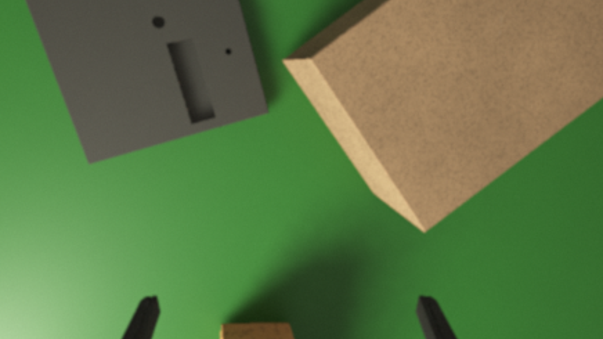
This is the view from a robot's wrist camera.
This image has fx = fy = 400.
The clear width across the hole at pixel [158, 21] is 0.8 cm.
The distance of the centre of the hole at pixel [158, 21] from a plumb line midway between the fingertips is 10.9 cm.
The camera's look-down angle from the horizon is 70 deg.
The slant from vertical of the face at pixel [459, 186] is 90 deg.
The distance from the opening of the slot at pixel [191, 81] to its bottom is 0.6 cm.
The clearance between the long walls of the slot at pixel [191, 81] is 1.8 cm.
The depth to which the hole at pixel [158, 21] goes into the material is 0.4 cm.
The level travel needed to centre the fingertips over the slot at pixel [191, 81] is 6.5 cm.
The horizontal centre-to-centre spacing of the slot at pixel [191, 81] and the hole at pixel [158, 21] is 4.4 cm.
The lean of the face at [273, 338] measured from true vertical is 0 deg.
